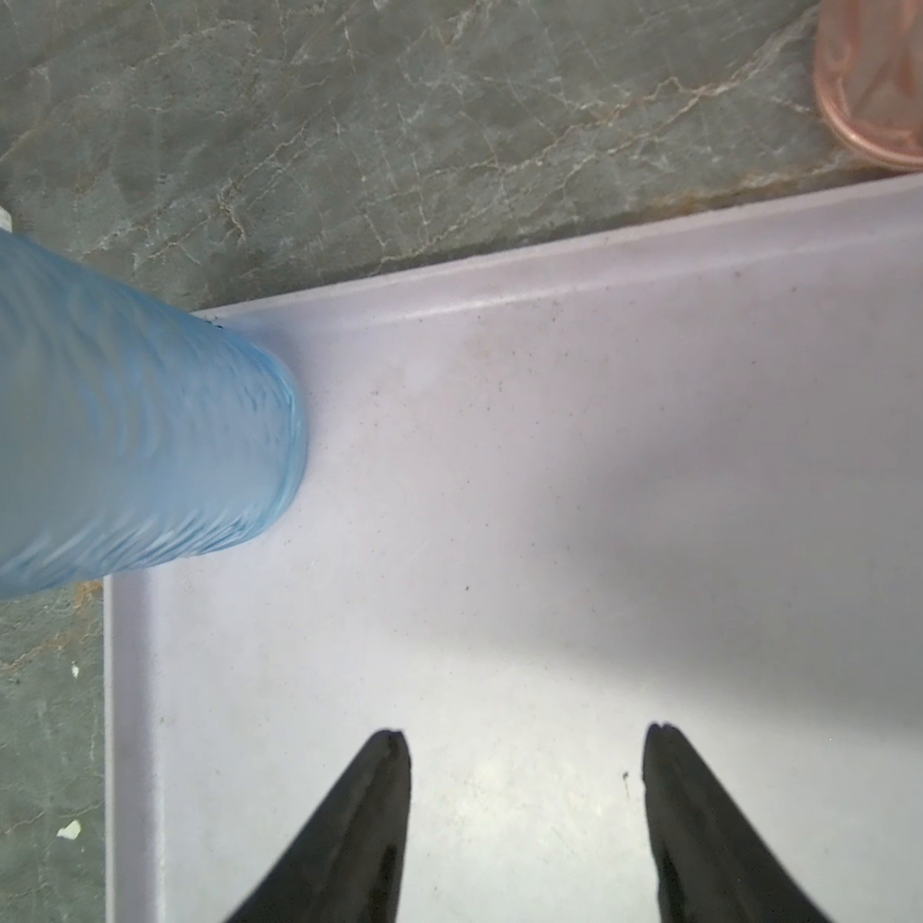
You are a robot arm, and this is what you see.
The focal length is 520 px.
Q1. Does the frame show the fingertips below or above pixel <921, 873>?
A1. above

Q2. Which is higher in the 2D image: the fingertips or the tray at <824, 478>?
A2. the tray at <824, 478>

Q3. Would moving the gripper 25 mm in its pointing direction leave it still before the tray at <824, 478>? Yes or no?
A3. yes

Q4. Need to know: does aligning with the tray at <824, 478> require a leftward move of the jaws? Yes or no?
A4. no

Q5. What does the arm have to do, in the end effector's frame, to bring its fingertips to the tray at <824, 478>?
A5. 78 mm right / 24 mm up / 52 mm forward

